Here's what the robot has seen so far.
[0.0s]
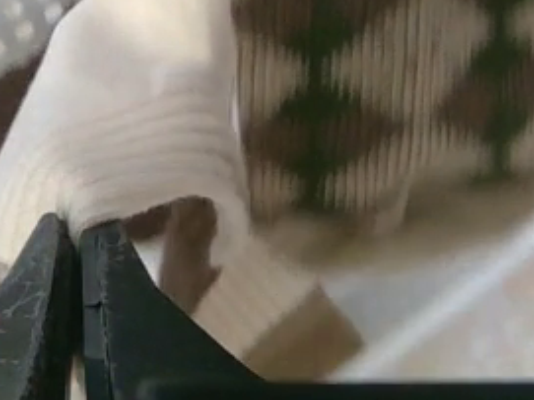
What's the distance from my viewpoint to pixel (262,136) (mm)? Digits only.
167

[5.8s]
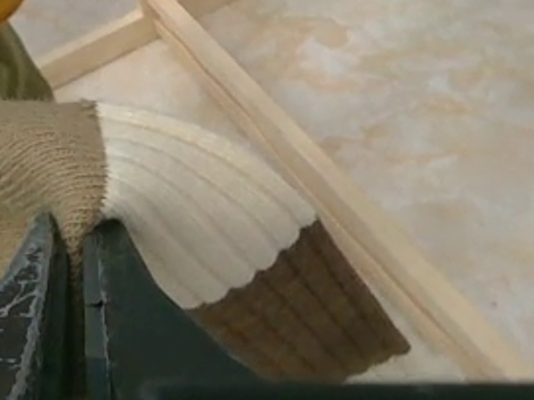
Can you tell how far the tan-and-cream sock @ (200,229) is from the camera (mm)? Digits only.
146

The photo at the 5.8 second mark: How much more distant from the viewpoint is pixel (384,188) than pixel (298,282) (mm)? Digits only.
362

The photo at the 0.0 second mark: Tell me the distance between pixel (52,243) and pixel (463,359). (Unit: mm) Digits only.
224

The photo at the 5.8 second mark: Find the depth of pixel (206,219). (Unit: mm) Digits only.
148

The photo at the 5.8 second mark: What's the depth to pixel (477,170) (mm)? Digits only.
518

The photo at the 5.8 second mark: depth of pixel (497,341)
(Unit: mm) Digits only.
411

